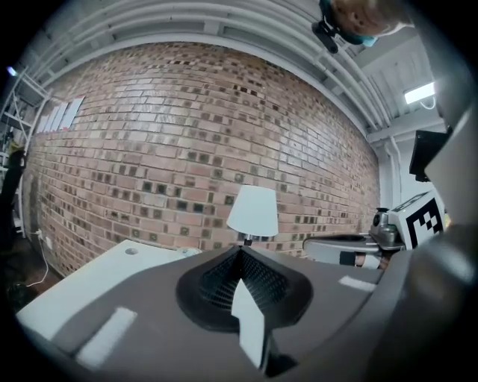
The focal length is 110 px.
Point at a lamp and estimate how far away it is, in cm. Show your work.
Location: (252, 216)
Edges: (250, 186), (253, 235)
Size in pixels = sqrt((253 - 250)^2 + (235 - 186)^2) = 49 px
Real size: about 17.0 cm
Distance = focal length * real size / size in pixels = 110 * 17.0 / 49 = 38.2 cm
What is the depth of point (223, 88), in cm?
56.1
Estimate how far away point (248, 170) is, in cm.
57.8
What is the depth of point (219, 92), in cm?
55.3
